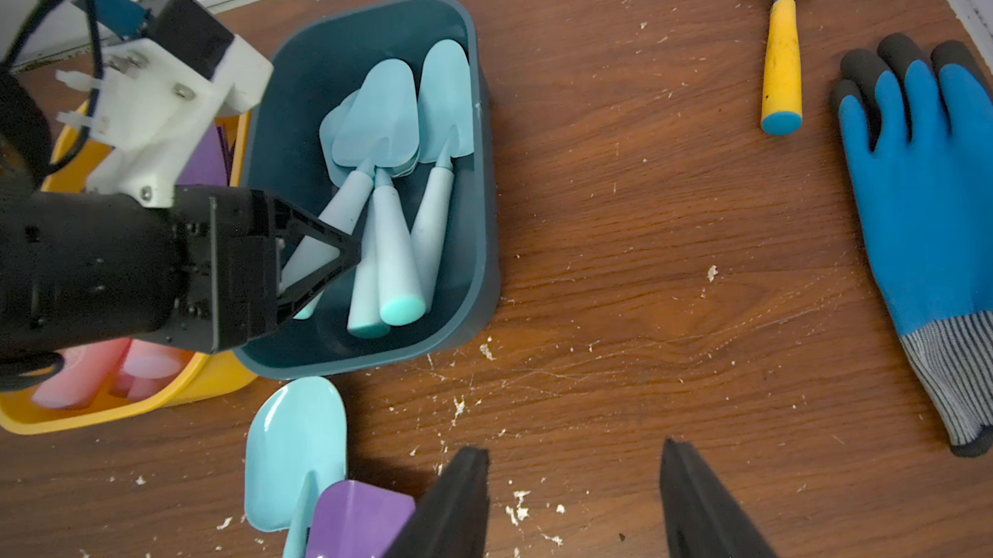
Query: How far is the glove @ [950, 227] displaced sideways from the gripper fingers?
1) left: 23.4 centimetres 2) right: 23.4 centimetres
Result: 2) right: 23.4 centimetres
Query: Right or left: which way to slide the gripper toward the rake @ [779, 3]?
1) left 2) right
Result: 2) right
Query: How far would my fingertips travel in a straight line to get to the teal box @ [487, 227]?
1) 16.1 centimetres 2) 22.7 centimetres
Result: 1) 16.1 centimetres
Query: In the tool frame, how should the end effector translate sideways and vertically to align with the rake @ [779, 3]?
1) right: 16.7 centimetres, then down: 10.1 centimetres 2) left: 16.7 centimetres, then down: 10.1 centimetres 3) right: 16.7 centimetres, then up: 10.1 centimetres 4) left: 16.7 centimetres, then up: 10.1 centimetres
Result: 3) right: 16.7 centimetres, then up: 10.1 centimetres
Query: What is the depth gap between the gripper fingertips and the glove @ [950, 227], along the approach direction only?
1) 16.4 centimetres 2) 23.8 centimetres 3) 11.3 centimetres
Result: 1) 16.4 centimetres
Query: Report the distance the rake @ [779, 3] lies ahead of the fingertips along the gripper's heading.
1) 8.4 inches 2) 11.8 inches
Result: 2) 11.8 inches
